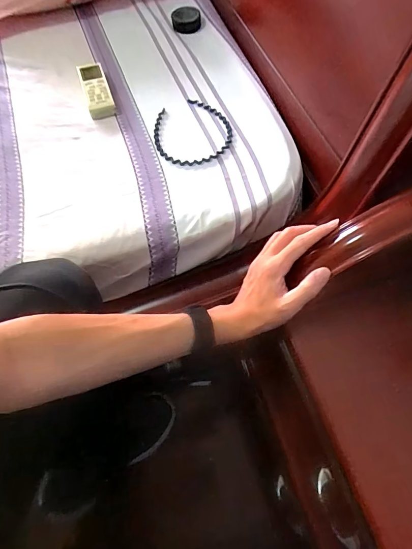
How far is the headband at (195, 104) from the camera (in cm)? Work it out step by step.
Endpoints: (153, 135), (233, 135)
Real size ≈ 12.7 cm
Size in the image = 233 - 153 = 80 px
Focal length ≈ 360 px
Distance from the camera = focal length × real size / size in the image = 360 × 12.7 / 80 = 57.1 cm
